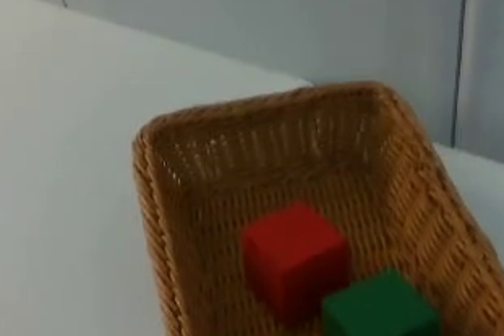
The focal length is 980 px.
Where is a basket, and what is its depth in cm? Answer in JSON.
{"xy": [342, 146], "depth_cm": 72.1}
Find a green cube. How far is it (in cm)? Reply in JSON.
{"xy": [383, 331], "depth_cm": 54.0}
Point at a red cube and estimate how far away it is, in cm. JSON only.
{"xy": [295, 252], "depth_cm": 59.0}
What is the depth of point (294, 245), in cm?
59.4
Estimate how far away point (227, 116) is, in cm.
69.4
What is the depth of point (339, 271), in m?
0.607
